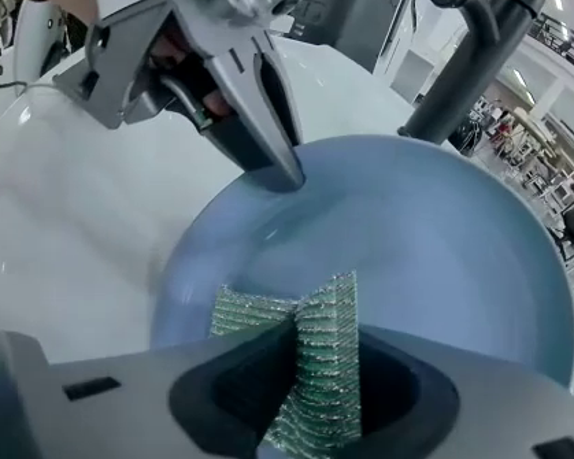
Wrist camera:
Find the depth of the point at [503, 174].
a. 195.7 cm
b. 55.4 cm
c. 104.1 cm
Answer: a.
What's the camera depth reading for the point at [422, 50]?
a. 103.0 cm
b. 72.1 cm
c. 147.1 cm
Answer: c.
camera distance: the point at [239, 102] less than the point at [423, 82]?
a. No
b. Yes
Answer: b.
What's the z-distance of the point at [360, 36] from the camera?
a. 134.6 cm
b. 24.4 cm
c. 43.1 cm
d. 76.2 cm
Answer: d.
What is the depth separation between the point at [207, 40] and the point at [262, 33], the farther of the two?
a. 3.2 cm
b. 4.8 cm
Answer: a.
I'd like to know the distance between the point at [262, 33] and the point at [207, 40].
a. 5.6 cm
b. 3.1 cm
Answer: a.
